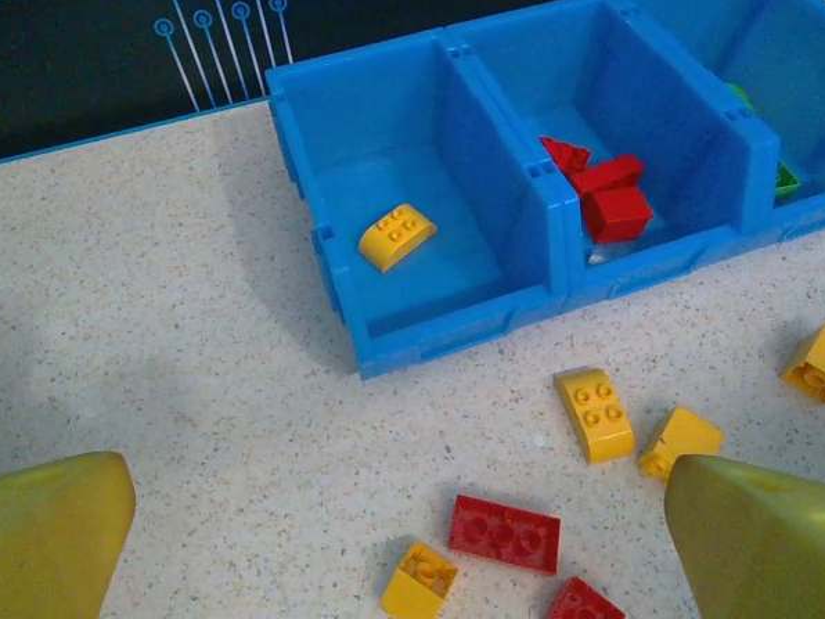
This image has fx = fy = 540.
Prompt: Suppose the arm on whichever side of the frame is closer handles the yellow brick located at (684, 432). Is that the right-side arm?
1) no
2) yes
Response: 2

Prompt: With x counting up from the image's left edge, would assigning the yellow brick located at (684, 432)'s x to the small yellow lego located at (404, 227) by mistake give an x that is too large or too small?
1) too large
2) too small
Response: 1

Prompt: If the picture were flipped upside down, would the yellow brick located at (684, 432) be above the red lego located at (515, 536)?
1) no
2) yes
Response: 1

